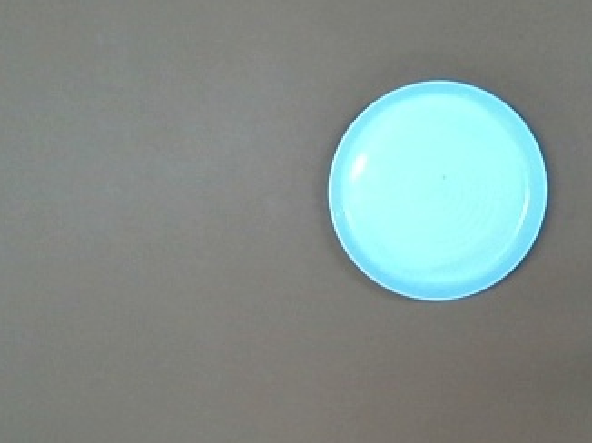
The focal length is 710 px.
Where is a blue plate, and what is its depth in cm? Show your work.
Position in the image: (436, 173)
Opposite edges: (437, 80), (437, 300)
Size in pixels = 300 - 80 = 220 px
Real size ~ 18.6 cm
Distance = focal length * real size / size in pixels = 710 * 18.6 / 220 = 60.0 cm
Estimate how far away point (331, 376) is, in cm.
64.6
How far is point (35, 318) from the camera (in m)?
0.657
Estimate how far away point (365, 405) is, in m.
0.647
